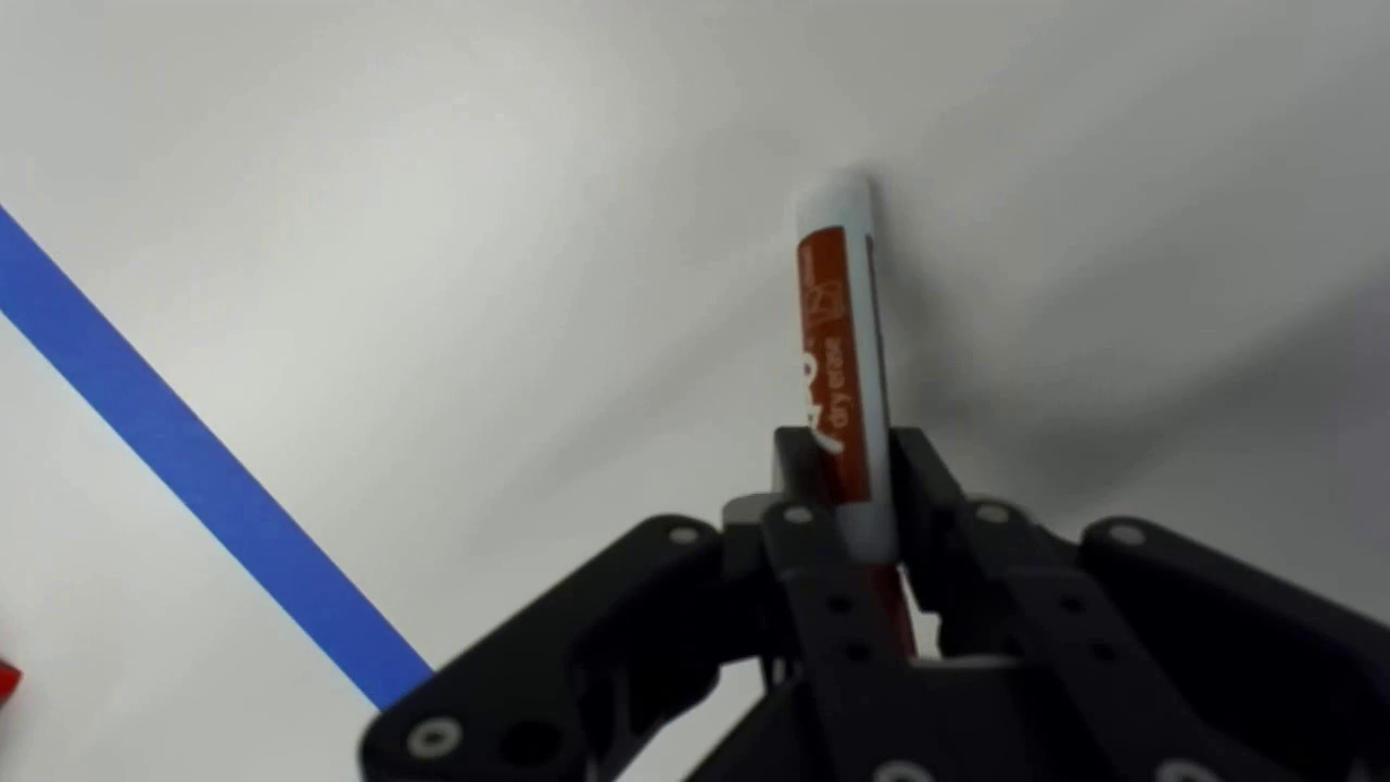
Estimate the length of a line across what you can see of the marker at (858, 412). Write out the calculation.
Actual span ≈ 1.6 cm
Edges: (808, 417), (887, 410)
Span in pixels = √((887 - 808)² + (417 - 410)²) = 79 px
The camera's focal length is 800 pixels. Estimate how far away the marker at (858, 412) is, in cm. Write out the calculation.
Depth = focal length × actual span / span in pixels = 800 × 1.6 / 79 = 16.2 cm
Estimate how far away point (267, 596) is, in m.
0.243
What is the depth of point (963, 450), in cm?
21.4
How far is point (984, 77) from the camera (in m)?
0.192
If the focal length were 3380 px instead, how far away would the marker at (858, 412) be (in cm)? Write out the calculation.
Depth = focal length × actual span / span in pixels = 3380 × 1.6 / 79 = 68.5 cm
